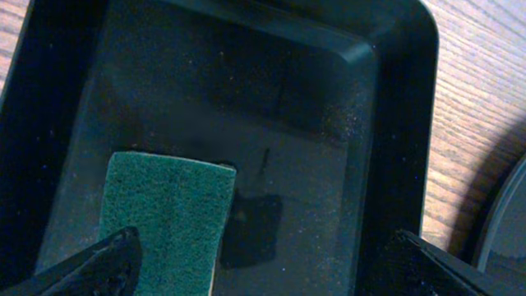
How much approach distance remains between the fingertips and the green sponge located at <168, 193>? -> 0.029 m.
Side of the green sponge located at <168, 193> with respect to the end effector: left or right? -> Left.
